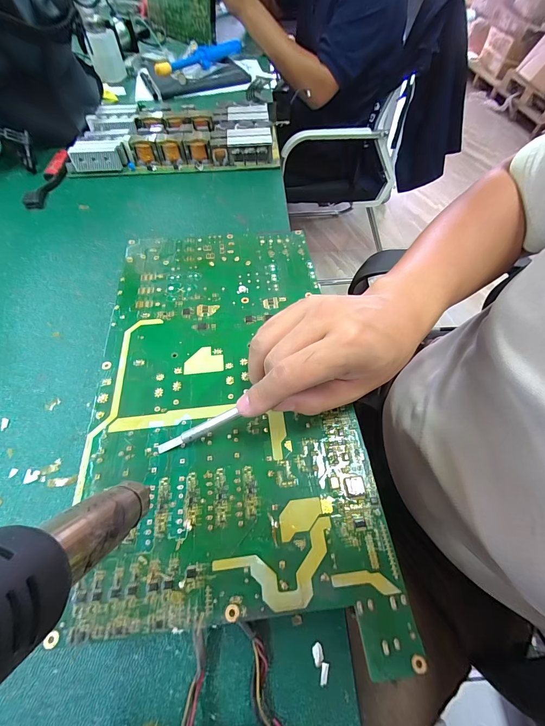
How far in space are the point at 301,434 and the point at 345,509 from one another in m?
0.056

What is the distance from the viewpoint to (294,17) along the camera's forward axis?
924 millimetres

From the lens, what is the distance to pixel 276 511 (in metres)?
0.195

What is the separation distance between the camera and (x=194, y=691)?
17.1 centimetres

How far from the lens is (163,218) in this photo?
1.411 ft

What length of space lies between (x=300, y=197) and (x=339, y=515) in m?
1.166

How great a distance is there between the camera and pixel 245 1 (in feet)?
2.258

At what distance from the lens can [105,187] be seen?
0.476m

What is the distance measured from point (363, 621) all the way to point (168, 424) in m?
0.169

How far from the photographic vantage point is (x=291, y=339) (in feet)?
0.618

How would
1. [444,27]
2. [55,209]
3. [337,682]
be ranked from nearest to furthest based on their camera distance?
[337,682] → [55,209] → [444,27]

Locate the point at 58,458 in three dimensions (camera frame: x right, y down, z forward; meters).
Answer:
(-0.173, 0.077, 0.249)

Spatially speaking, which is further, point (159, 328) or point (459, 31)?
point (459, 31)

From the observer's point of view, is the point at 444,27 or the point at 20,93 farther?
the point at 444,27

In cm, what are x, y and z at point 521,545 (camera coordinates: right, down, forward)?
(18.2, 13.3, 22.5)

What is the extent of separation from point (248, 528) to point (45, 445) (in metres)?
0.189

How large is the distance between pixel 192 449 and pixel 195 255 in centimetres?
21.1

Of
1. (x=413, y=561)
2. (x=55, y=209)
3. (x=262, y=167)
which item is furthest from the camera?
(x=262, y=167)

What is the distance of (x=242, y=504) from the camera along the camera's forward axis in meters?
0.198

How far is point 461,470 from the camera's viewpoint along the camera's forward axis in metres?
0.279

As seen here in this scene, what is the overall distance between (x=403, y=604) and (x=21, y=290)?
462mm

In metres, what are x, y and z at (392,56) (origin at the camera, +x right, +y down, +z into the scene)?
(0.331, -0.849, 0.852)

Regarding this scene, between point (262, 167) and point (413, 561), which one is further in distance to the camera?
point (262, 167)
